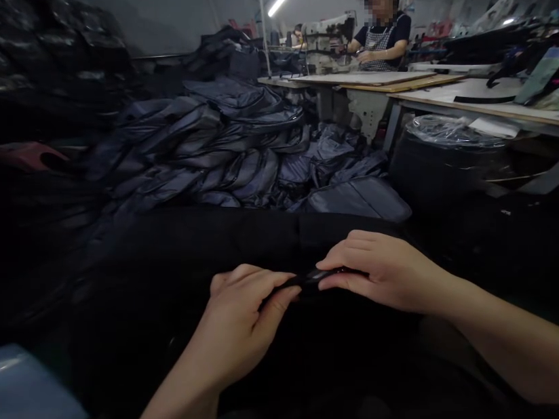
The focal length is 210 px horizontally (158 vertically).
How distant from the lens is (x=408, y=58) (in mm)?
4306

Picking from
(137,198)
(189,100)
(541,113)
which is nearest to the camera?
(541,113)

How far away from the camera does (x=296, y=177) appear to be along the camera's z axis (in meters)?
1.196

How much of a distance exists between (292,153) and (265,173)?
26.8 cm

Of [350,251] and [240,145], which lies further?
[240,145]

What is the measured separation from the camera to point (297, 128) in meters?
1.251

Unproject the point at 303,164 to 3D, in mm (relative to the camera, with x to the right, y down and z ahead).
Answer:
(142, -360, 1261)

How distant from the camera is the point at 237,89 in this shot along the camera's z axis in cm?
130.2

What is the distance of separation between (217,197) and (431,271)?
1121 mm

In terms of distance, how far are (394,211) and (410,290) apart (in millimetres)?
827

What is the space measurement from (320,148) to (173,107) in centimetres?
78.5

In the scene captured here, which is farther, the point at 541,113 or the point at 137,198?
the point at 137,198

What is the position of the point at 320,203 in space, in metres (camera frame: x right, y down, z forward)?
(0.160, -0.030, 0.811)

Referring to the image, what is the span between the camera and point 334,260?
20.1 cm

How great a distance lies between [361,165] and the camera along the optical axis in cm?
109.8

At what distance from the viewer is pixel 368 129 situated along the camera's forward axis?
1210 mm

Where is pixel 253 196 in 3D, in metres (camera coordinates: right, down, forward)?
(-0.132, -0.093, 1.162)

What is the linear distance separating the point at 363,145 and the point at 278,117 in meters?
0.557

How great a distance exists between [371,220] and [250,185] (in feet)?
3.117

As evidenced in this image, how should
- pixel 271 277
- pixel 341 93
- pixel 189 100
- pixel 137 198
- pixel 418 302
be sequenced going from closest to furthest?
pixel 418 302
pixel 271 277
pixel 189 100
pixel 137 198
pixel 341 93

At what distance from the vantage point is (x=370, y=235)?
209 mm

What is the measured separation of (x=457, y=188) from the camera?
0.802m

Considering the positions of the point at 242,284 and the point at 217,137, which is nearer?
the point at 242,284
